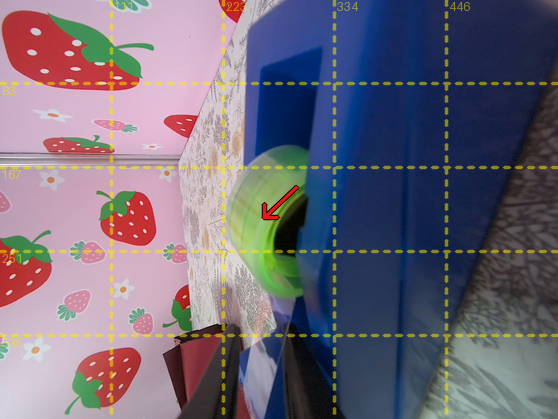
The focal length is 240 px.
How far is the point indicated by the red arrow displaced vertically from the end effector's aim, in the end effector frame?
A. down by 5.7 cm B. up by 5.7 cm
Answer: B
